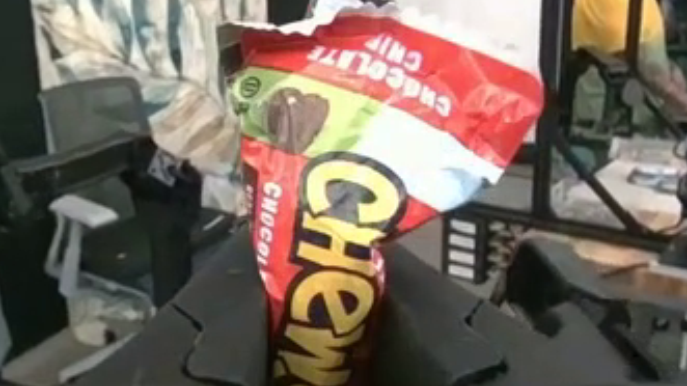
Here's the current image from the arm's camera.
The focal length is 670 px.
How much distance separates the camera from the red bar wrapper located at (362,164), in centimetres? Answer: 8.4 cm.
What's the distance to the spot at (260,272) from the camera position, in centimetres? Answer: 8.4 cm.
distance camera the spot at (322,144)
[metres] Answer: 0.084 m.
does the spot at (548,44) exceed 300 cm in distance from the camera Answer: No.
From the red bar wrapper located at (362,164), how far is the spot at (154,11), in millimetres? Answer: 2909 mm.
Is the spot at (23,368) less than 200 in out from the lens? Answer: Yes.
